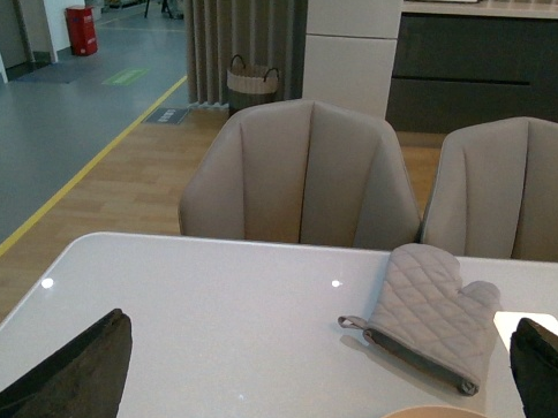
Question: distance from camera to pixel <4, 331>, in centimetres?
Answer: 57.8 centimetres.

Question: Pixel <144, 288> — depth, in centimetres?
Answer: 67.2 centimetres.

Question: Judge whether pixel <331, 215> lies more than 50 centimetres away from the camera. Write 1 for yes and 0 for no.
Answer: 1

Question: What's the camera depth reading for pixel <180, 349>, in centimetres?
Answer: 56.1 centimetres.

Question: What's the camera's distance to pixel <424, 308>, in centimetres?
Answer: 59.7 centimetres.

